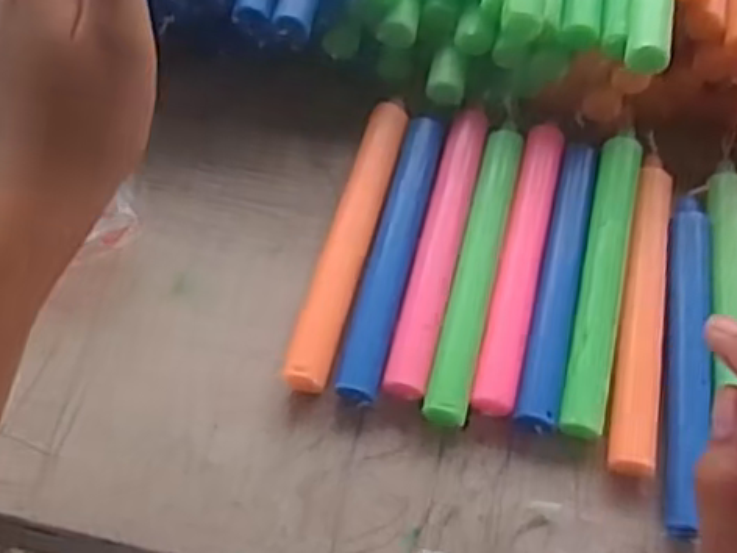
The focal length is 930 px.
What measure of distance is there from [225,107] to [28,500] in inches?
8.93

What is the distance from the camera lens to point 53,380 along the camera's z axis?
41.5 centimetres

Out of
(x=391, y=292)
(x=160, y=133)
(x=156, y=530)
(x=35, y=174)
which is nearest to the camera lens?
(x=35, y=174)

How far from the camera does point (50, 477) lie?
39.7 centimetres

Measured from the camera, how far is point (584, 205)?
1.490ft

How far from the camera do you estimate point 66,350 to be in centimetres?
42.1

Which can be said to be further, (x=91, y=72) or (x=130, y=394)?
(x=130, y=394)

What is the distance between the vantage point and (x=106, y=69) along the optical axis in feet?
1.017

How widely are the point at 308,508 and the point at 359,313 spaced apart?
0.090 m

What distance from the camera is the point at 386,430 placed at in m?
0.411

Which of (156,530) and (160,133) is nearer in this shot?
(156,530)

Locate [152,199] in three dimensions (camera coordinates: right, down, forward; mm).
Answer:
(-107, -38, 459)

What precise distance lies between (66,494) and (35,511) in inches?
0.56

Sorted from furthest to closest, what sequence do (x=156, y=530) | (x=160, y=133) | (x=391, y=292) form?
(x=160, y=133)
(x=391, y=292)
(x=156, y=530)

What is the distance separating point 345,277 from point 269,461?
91mm

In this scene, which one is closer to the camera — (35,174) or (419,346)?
(35,174)

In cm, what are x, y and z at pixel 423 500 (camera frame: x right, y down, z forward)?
(2.4, 9.6, 39.8)

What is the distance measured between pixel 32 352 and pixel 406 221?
0.183 metres

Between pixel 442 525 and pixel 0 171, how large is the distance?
0.225 m

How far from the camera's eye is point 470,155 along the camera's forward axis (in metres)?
0.468

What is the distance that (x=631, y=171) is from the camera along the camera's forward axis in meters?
0.458

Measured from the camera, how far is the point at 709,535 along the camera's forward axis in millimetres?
255

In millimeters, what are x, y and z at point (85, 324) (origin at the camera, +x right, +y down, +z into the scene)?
(-131, 22, 427)
